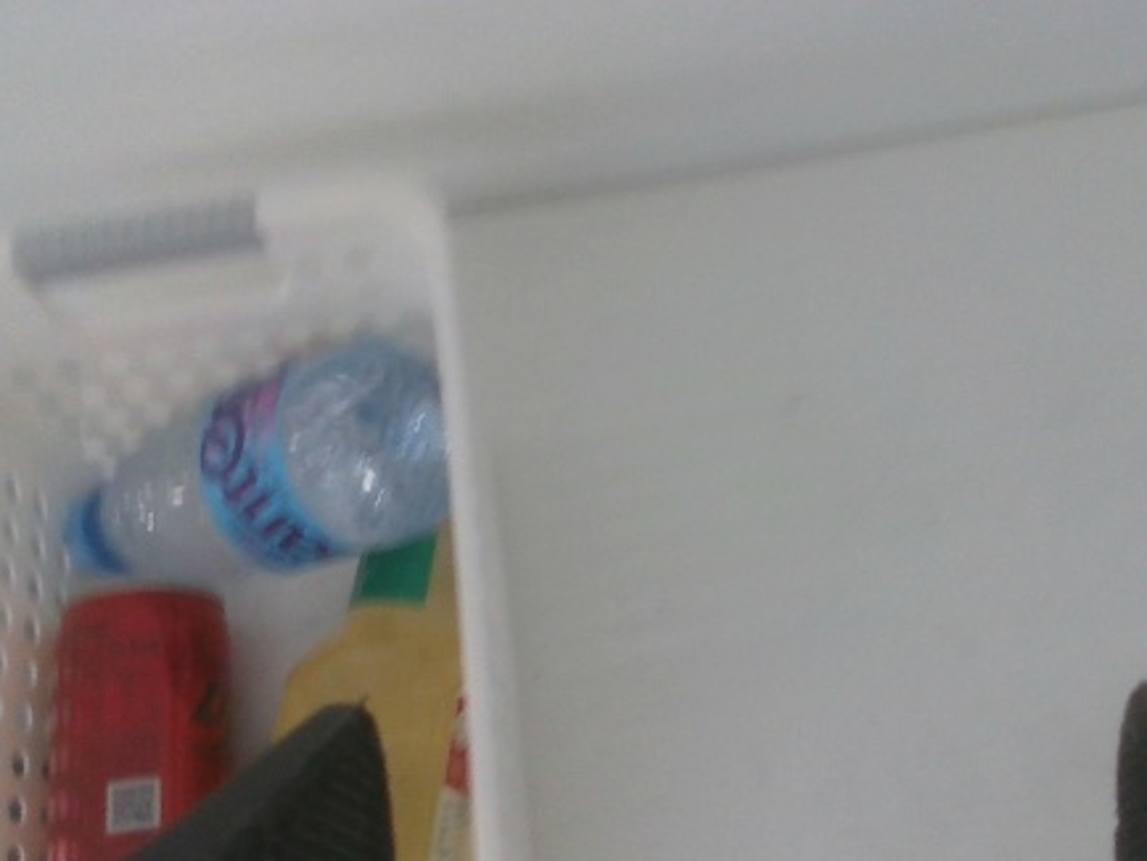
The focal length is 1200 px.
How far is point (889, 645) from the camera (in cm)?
45.3
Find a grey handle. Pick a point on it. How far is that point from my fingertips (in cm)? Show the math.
Where the fingertips would meet: at (753, 788), depth ≈ 11.9 cm
Grey handle: at (138, 244), depth ≈ 36.1 cm
Forward = object depth - fingertip depth = 36.1 - 11.9 = 24.2 cm
Right of the fingertips ≈ -17.6 cm
Down from the fingertips ≈ -10.1 cm
Straight-line distance = √(forward² + right² + down²) = √(24.2² + (-17.6)² + (-10.1)²) = 31.6 cm
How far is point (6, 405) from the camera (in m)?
0.401
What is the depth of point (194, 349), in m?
0.407
